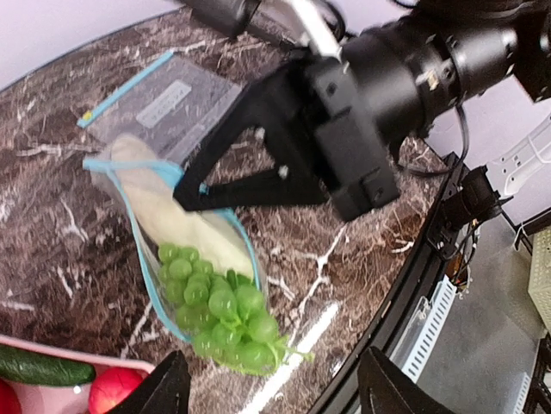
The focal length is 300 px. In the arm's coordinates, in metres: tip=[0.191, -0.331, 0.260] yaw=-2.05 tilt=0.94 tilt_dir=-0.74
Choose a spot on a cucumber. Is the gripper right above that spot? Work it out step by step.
Cucumber: pixel (43, 366)
Spot straight below the gripper: (228, 357)
Gap right in the picture ≈ -0.172 m
Gap up in the picture ≈ -0.038 m
Picture right, in the arm's axes = (cos(yaw), sin(yaw)) = (cos(-2.05), sin(-2.05)) = (-0.461, -0.887)
Picture up, in the arm's axes = (-sin(yaw), cos(yaw)) = (0.887, -0.461)
Move = gap right × picture right + gap up × picture up = -0.172 × (-0.461, -0.887) + (-0.038) × (0.887, -0.461) = (0.046, 0.170) m
Goal = tip + move = (0.191, -0.331) + (0.046, 0.170) = (0.237, -0.161) m
Length of the move = √(0.046² + 0.170²) = 0.176 m
Lined up (within 0.02 m)? 0.176 ≥ 0.02, so no
